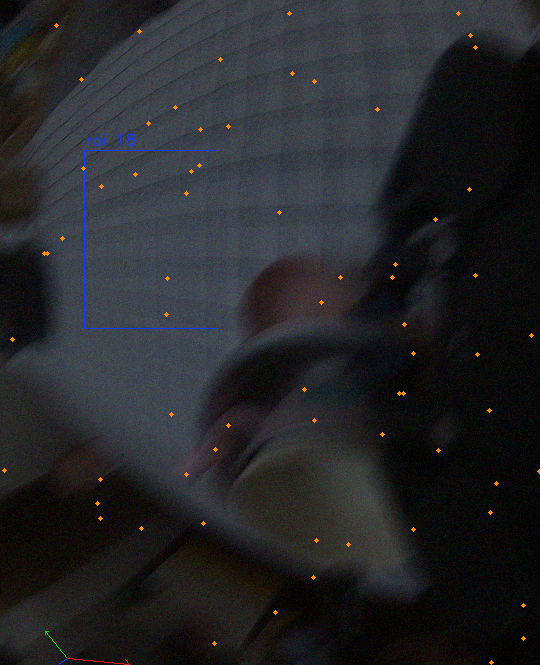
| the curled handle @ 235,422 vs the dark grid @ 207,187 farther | the dark grid |
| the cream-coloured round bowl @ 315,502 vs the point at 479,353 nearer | the point at 479,353 |
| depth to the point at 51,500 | 1761 mm |
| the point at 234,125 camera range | 238 mm |
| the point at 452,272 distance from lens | 55 mm |
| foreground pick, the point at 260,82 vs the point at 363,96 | the point at 363,96 |
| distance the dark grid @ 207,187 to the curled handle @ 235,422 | 220 mm |
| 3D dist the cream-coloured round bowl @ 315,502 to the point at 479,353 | 156 mm |
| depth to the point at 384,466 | 84 mm |
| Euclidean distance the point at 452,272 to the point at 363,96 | 215 mm |
